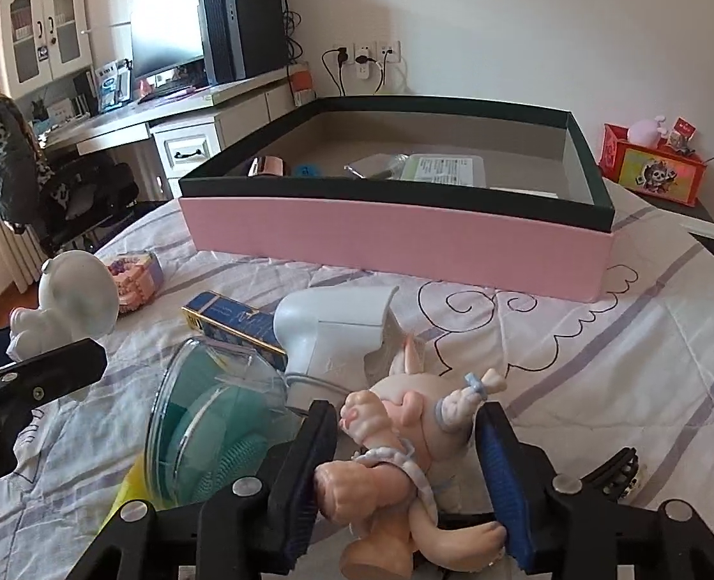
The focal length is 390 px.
How far back from the surface at [546, 126] is the surface at [194, 91] along the optical axis in cm?
Answer: 81.6 cm.
Measure the surface at [194, 91] to the surface at [522, 466], straight line. (in cm)
Answer: 144.4 cm.
Looking at this photo, what's the depth of the surface at [304, 115] in cm?
Answer: 39.8 cm.
Estimate how far from the lens the surface at [522, 466] is. (in cm)
Answer: 7.6 cm.
ok so the surface at [84, 424] and the surface at [705, 497], which one is further away from the camera in this shot
Answer: The surface at [84, 424].
How far is the surface at [400, 198] from where the picture was taken in cm?
Answer: 20.5 cm.
